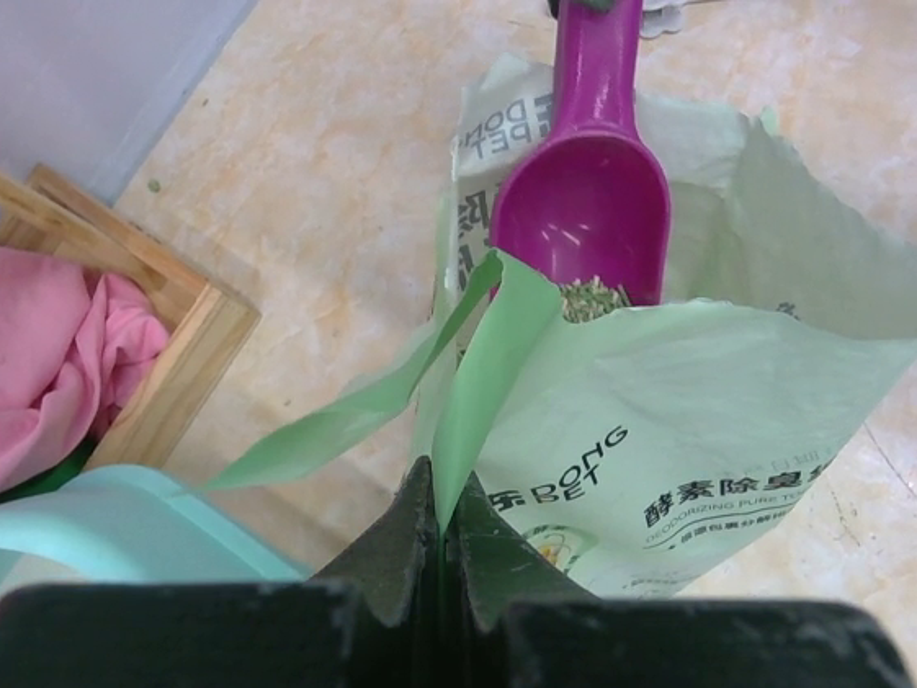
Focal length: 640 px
Suppose the arm on whichever side of the frame is closer handles the pale green printed bag near column 641, row 440. Is that the right-side arm?
=> Yes.
If the image were cropped to keep only x < width / 2, would the part of the pale green printed bag near column 641, row 440 be cut out?
=> Yes.
